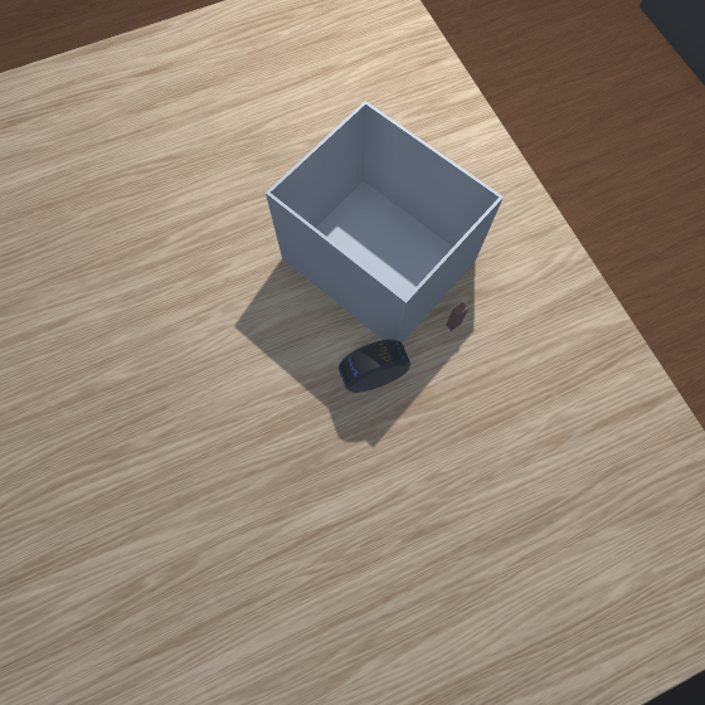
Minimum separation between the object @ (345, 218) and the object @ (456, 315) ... 3 cm
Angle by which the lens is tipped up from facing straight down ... 19 degrees
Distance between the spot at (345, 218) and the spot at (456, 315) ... 22 cm
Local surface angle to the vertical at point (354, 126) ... 0 degrees
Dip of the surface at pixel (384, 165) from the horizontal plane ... 90 degrees
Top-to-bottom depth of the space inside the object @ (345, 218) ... 15 cm
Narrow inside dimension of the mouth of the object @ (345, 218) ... 17 cm
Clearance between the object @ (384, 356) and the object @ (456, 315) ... 8 cm
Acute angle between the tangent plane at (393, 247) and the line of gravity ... 90 degrees
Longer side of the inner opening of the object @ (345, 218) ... 20 cm
